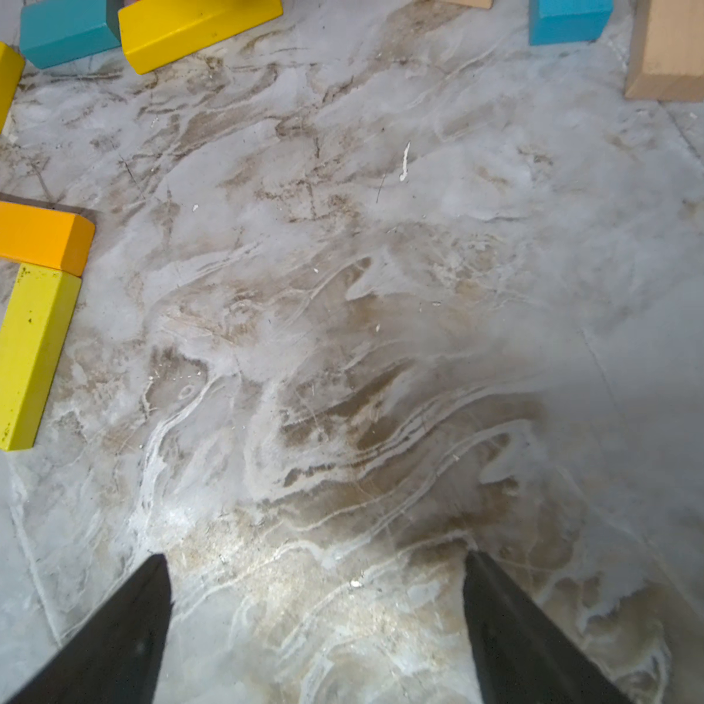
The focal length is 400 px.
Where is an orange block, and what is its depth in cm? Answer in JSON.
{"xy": [24, 233], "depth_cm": 21.4}
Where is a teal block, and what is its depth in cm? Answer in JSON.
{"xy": [71, 30], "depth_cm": 23.0}
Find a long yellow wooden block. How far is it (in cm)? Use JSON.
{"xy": [43, 297], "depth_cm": 20.7}
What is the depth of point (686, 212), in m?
0.16
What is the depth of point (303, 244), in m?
0.20
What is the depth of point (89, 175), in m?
0.23
